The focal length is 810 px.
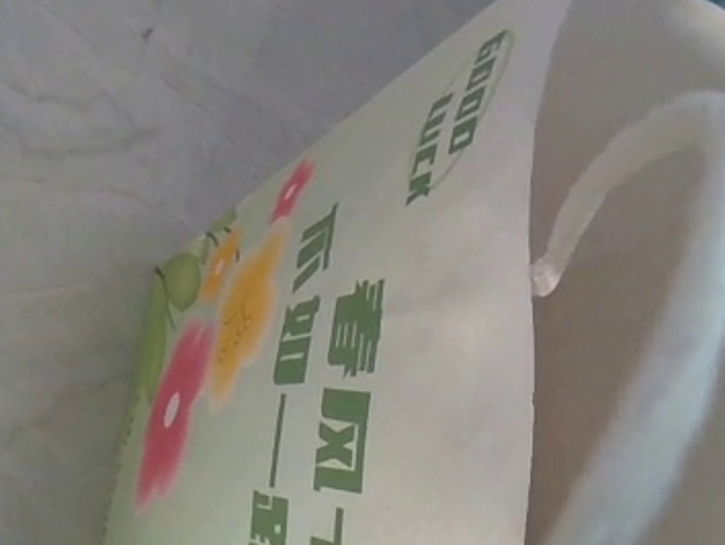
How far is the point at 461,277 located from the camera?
0.142 metres

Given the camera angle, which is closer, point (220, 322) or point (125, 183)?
point (220, 322)

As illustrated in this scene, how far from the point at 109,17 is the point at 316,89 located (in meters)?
0.114

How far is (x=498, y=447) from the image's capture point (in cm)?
12.3

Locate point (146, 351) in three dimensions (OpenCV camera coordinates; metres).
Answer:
(-0.092, 0.034, 0.335)

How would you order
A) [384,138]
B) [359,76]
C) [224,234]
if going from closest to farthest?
[384,138]
[224,234]
[359,76]

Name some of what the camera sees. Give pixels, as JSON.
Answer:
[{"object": "cord handle", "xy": [635, 402]}]

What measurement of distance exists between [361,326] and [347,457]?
27 mm

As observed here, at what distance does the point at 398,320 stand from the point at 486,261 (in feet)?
0.080

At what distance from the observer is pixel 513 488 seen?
118 millimetres

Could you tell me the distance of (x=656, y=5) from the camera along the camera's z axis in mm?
162

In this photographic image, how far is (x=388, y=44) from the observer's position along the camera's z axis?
1.562ft

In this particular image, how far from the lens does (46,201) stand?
13.57 inches

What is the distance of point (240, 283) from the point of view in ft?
0.823

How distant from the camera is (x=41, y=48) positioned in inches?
14.14

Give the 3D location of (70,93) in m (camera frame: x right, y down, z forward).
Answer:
(-0.133, -0.082, 0.362)

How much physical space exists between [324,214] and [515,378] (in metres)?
0.094

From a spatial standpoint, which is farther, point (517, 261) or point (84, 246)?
point (84, 246)
